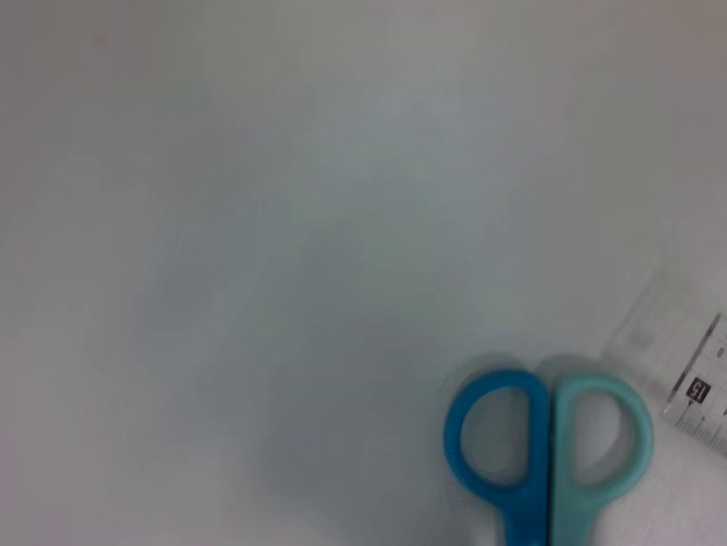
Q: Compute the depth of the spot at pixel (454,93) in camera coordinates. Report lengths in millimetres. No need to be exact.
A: Around 177 mm.
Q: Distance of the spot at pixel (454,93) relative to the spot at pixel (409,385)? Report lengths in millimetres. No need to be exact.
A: Around 76 mm.
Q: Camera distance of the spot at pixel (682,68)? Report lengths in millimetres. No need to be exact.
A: Around 178 mm.
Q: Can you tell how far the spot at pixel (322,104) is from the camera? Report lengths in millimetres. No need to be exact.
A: Around 177 mm.
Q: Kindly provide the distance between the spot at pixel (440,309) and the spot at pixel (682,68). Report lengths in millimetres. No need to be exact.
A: Around 87 mm.
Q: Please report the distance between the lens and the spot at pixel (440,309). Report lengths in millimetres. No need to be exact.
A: Around 180 mm.
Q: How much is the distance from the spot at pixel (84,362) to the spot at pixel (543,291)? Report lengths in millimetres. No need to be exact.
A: Around 120 mm.
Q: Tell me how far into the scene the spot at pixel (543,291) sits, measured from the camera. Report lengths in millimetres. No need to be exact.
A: Around 180 mm.
